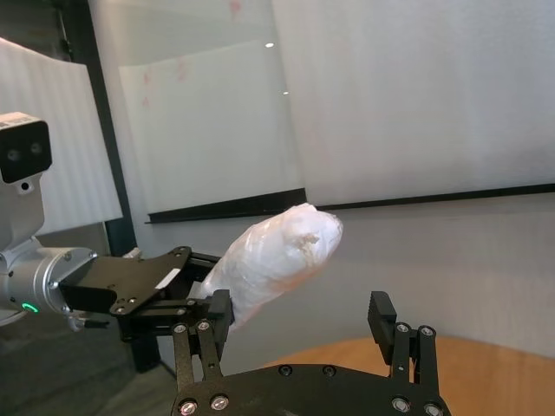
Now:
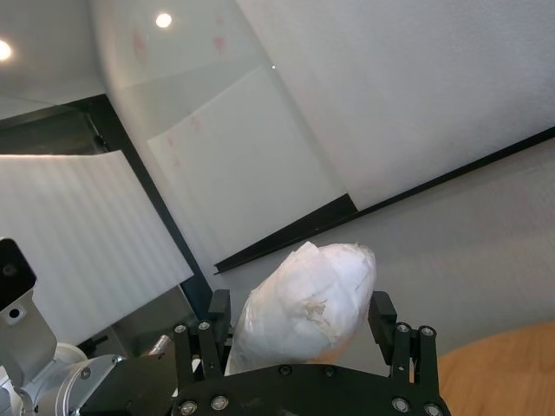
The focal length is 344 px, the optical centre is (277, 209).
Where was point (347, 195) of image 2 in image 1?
[303, 189]
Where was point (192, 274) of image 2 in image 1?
[120, 216]
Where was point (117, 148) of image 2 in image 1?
[82, 62]
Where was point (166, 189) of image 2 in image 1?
[122, 123]
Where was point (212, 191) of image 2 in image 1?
[173, 143]
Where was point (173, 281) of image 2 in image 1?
[98, 216]
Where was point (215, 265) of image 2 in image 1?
[149, 214]
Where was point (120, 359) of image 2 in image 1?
[95, 255]
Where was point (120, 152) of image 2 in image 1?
[84, 67]
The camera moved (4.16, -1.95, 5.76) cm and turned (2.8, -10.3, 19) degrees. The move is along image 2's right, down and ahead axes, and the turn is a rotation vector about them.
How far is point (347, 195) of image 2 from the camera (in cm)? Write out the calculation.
In image 1: (303, 189)
Lens distortion: small
Without the rotation = (303, 189) rotated by (-2.8, 10.3, -19) degrees = (360, 187)
Disparity in x = 360 - 347 = 13 px
Pixels from centre = 360 - 277 = 83 px
Depth = (focal length * move right - pixels from centre * move ahead) / disparity = (344 * 4.16 - 83 * 5.76) / 13 = (1431.04 - 478.08) / 13 = 952.96 / 13 = 73.3 cm
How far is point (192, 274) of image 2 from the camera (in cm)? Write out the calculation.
In image 1: (120, 216)
Lens distortion: small
Without the rotation = (120, 216) rotated by (-2.8, 10.3, -19) degrees = (201, 270)
Disparity in x = 201 - 192 = 9 px, too small to triangulate
Depth ≈ 234.5 cm
